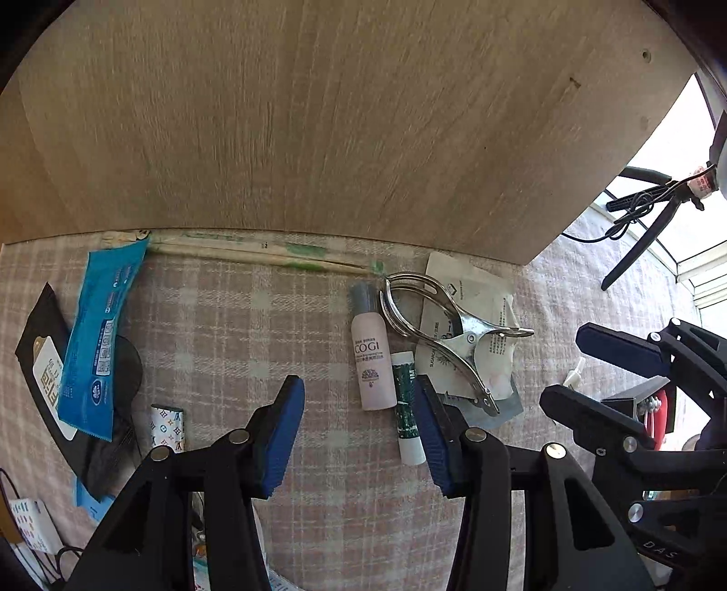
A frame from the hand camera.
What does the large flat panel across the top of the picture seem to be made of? It seems to be made of wood.
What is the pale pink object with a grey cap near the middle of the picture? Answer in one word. Bottle
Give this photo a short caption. Small items on a checked cloth
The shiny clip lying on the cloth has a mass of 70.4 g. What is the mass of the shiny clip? The shiny clip has a mass of 70.4 g.
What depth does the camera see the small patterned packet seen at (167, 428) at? about 122 mm
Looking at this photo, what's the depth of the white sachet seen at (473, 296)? about 185 mm
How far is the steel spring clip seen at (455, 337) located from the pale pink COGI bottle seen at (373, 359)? about 54 mm
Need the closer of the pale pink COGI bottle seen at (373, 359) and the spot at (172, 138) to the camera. the spot at (172, 138)
